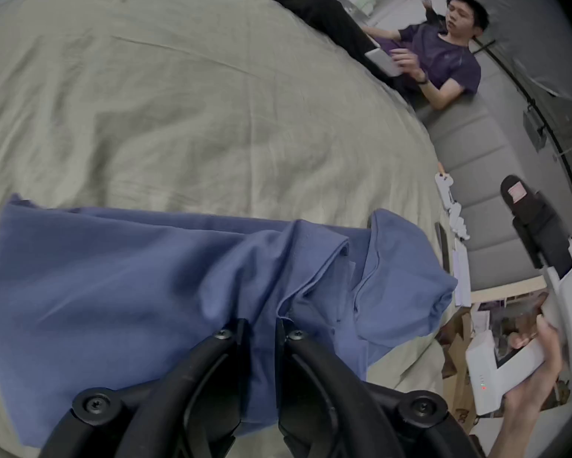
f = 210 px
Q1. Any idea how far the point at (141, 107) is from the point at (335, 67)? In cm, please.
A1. 39.8 cm.

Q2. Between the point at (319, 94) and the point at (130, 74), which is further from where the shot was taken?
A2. The point at (319, 94).

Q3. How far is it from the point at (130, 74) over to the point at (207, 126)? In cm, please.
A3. 9.0 cm.

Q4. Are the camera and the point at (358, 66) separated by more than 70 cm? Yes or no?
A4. No.

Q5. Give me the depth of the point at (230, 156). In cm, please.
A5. 15.2 cm.

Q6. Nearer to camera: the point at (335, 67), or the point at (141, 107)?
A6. The point at (141, 107).

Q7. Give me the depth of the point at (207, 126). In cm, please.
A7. 14.3 cm.

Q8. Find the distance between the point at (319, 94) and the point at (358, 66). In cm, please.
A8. 38.9 cm.

